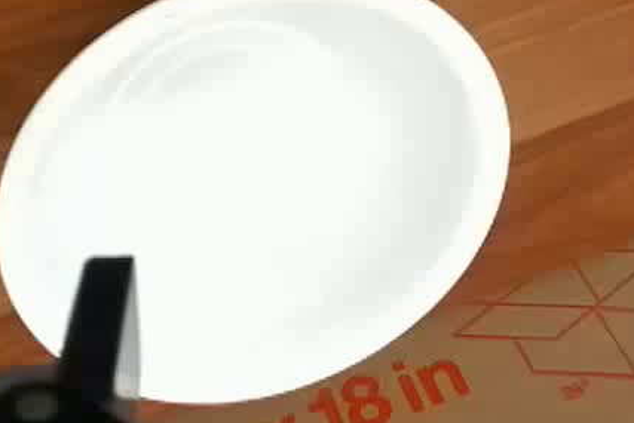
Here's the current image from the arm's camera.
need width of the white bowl The white bowl: about 20.8 cm.
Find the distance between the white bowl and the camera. Its depth is about 49.3 cm.
